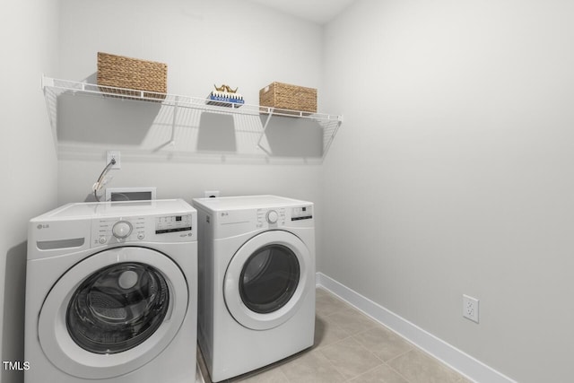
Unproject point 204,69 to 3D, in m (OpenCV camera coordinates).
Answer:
(-0.60, -0.88, 2.07)

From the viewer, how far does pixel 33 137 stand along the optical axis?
130 cm

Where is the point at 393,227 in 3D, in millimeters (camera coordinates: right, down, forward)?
(718, 242, 1929)

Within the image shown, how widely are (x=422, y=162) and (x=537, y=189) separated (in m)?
0.58

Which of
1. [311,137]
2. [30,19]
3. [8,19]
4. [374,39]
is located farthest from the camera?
[311,137]

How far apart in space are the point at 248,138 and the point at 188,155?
0.49 meters

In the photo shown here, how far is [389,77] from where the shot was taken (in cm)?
194

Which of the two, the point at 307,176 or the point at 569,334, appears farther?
the point at 307,176

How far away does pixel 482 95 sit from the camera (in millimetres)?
1413

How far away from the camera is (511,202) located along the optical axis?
131 cm

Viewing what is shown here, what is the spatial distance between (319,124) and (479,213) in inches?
60.3

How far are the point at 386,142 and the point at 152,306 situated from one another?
5.58 feet

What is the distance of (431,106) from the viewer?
167 cm

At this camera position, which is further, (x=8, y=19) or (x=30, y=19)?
(x=30, y=19)

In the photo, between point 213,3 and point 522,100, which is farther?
point 213,3

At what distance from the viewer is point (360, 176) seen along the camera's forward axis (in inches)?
86.5

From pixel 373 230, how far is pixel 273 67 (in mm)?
1528

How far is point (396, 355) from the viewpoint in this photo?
1.66m

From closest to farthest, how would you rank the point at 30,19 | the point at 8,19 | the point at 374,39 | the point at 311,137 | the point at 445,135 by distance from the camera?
the point at 8,19 < the point at 30,19 < the point at 445,135 < the point at 374,39 < the point at 311,137

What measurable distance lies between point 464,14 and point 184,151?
1.85m

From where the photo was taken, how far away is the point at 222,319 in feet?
4.62

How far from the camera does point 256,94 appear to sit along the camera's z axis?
7.50 feet

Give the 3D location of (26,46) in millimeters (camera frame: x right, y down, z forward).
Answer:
(-1097, -612, 1202)
